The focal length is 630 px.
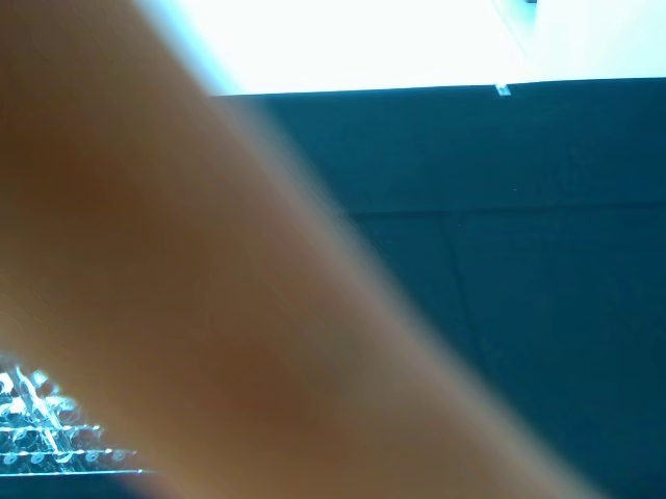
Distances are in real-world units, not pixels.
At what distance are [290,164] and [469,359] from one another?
0.401 metres

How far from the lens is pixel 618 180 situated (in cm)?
86.8

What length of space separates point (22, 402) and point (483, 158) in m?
0.652

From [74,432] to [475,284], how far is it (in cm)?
43.4

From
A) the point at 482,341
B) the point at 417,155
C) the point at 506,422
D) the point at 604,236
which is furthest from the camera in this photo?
the point at 417,155

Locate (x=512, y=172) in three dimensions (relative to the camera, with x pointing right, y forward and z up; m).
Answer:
(0.245, 0.885, 0.109)

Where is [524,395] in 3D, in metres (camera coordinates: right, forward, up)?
(0.178, 0.601, -0.137)

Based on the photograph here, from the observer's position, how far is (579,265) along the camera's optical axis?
0.740 meters

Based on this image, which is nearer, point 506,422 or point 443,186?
point 506,422

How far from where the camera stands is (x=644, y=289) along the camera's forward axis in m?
0.711

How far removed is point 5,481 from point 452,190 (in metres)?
0.601

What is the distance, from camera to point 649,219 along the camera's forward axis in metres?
0.804

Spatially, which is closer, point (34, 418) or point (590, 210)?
point (34, 418)

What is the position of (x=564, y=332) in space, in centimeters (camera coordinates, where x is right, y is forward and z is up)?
(23.7, 66.3, -8.5)

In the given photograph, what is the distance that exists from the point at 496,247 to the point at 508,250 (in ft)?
0.044

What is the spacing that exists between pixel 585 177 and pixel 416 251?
0.288 m

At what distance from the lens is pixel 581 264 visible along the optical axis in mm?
742

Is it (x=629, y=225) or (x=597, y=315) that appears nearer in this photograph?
(x=597, y=315)

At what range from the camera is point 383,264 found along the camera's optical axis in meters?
0.740

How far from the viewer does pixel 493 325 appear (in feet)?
2.194

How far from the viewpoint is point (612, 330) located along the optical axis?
0.665 m

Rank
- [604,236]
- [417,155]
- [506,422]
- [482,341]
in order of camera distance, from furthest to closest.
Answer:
[417,155] → [604,236] → [482,341] → [506,422]

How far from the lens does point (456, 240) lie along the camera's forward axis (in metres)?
0.774
